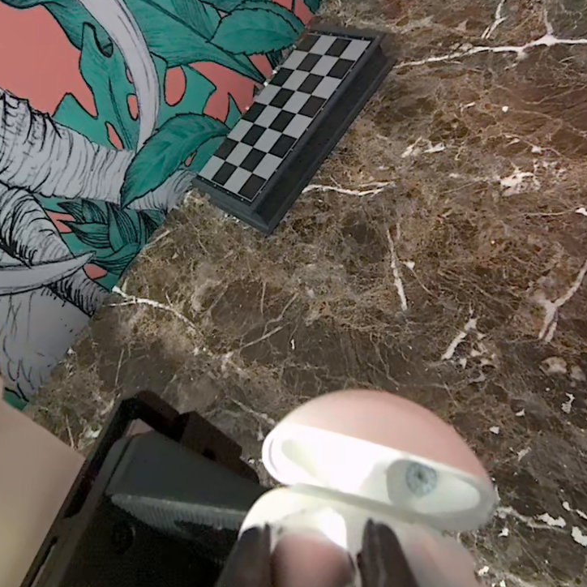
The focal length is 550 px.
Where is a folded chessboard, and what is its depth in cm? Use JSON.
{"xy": [295, 125], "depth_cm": 60.5}
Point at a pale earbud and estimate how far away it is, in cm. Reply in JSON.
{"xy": [319, 579], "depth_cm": 9.6}
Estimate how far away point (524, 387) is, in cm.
38.3
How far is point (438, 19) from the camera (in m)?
0.643
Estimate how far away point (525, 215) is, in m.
0.452
